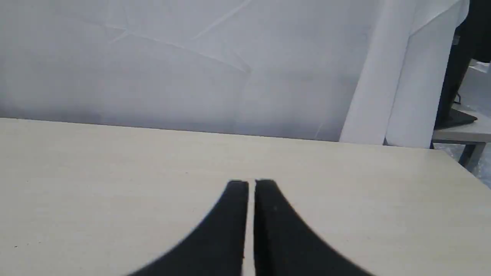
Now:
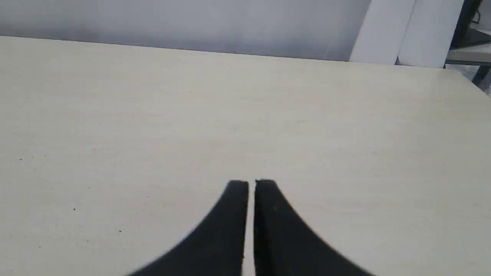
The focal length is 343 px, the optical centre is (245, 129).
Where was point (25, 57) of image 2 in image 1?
[30, 139]
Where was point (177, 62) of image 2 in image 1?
[176, 143]
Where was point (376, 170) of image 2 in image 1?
[372, 256]
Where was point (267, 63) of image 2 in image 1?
[262, 143]
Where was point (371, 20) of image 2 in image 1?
[358, 104]
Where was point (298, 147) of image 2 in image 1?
hidden
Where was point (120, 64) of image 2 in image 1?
[121, 146]
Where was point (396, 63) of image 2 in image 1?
[384, 143]
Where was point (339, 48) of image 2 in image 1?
[330, 129]
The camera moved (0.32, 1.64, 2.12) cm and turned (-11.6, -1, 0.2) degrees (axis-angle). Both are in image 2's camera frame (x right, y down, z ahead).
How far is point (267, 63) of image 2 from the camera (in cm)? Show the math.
Same point in image 1: (262, 143)
Lens distortion: small
Without the rotation = (262, 143) rotated by (11.6, 1, -0.2) degrees = (268, 73)
Shift in y = 73 - 63 = 10 px
Pixels from centre = 73 - 129 = -56 px
Depth = (focal length × move down - pixels from centre × move ahead) / shift = (343 × 1.64 - (-56) × 2.12) / 10 = (562.52 - (-118.72)) / 10 = 681.24 / 10 = 68.1 cm
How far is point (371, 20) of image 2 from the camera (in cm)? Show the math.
Same point in image 1: (358, 104)
Lens distortion: small
Without the rotation = (358, 104) rotated by (11.6, 1, -0.2) degrees = (369, 31)
Shift in y = 31 - 20 = 11 px
Pixels from centre = 31 - 129 = -98 px
Depth = (focal length × move down - pixels from centre × move ahead) / shift = (343 × 1.64 - (-98) × 2.12) / 11 = (562.52 - (-207.76)) / 11 = 770.28 / 11 = 70.0 cm
